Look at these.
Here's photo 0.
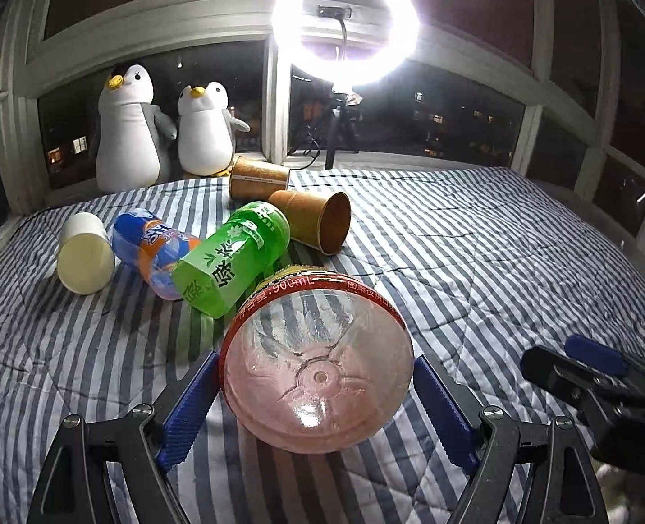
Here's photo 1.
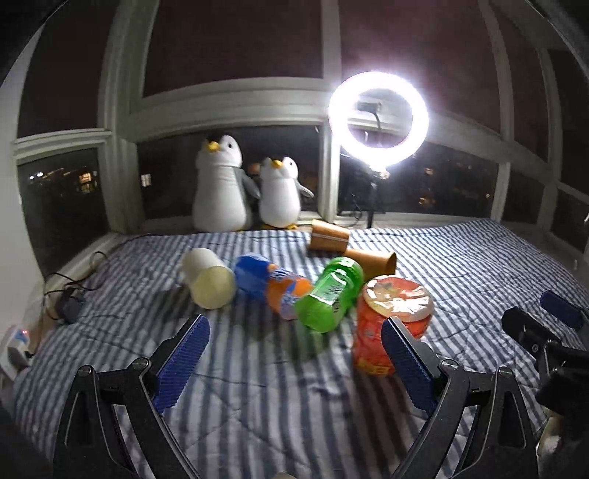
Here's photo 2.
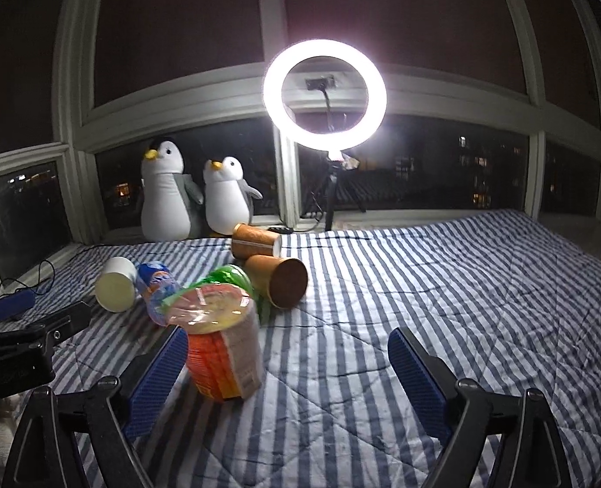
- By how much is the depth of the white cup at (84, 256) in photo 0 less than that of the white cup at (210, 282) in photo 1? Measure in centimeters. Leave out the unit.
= 10.2
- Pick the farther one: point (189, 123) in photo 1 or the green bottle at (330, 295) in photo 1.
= point (189, 123) in photo 1
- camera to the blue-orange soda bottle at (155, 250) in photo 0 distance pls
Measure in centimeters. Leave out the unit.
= 21.1
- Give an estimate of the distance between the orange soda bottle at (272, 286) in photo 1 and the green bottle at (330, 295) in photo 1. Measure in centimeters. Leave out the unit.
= 7.9
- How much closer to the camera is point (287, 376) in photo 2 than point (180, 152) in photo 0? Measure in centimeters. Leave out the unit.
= 23.9
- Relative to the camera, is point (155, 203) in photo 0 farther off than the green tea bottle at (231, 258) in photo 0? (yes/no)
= yes
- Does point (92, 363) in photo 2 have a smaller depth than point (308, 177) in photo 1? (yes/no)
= yes
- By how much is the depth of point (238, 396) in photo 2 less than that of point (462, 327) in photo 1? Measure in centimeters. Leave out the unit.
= 4.9
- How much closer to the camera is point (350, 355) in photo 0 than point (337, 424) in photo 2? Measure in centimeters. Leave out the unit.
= 9.2
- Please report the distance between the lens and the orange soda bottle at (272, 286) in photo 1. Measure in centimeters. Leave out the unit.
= 30.8
